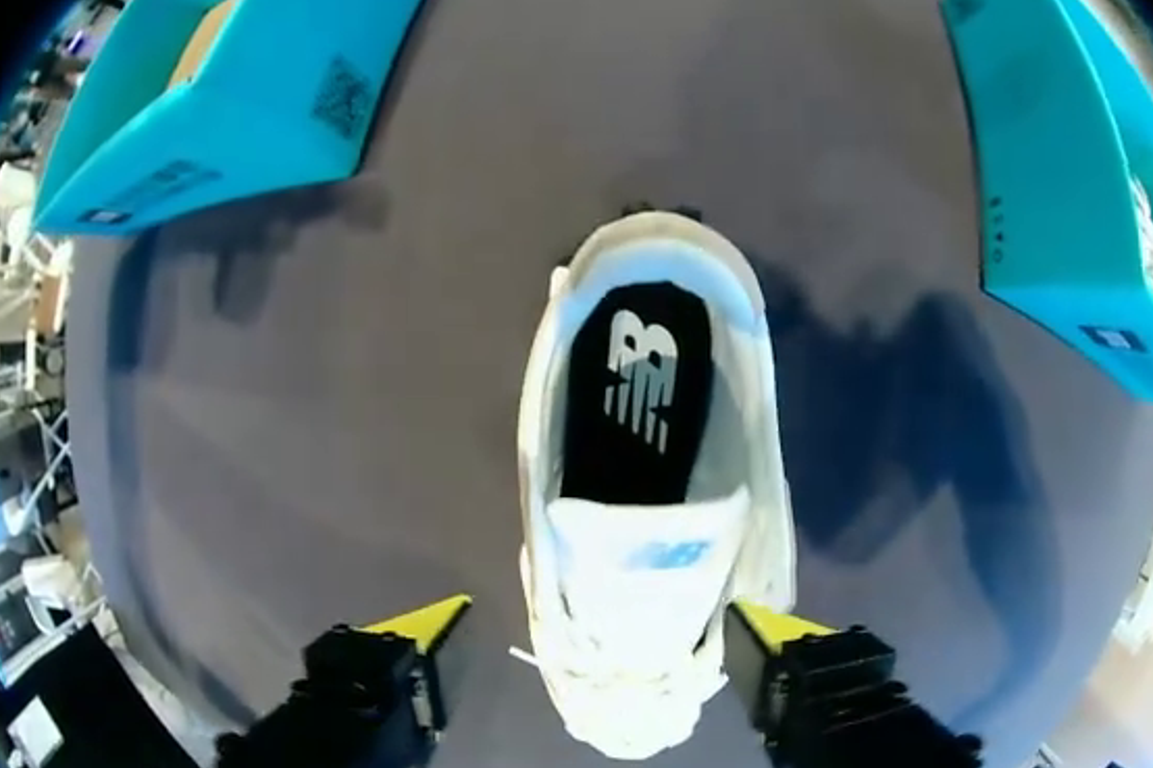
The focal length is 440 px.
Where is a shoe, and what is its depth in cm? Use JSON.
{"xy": [658, 523], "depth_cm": 12.6}
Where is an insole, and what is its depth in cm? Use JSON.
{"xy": [639, 367], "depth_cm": 18.0}
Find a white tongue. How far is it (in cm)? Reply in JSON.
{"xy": [644, 571], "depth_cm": 13.4}
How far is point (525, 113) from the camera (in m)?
0.191
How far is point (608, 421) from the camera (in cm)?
18.7
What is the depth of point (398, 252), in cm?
21.1
